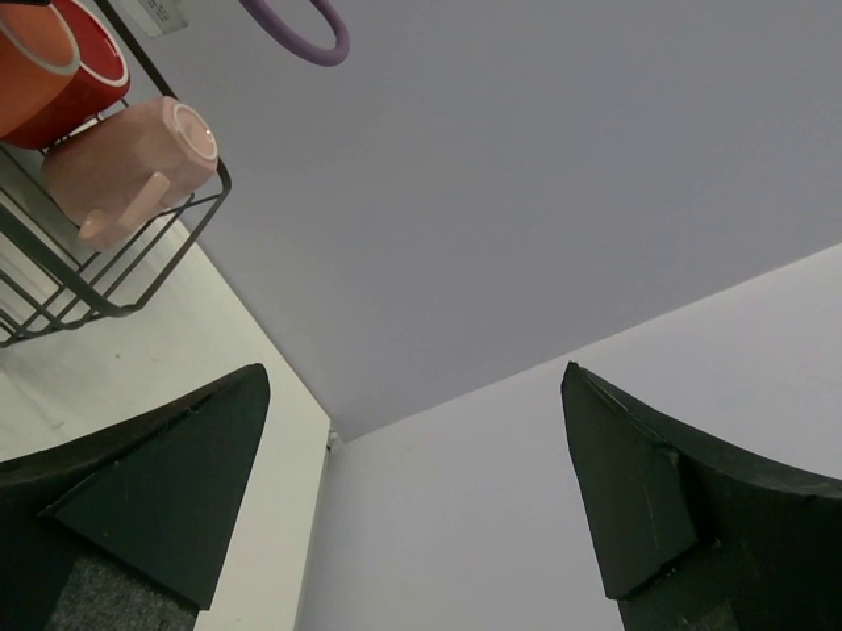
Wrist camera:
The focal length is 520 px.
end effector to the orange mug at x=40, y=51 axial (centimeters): 21.7
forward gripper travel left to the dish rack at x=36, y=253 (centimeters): 10.5
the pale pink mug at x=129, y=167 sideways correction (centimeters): 22.2 left
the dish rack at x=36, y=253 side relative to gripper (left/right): left
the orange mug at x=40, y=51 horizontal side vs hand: left
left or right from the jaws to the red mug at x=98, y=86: left
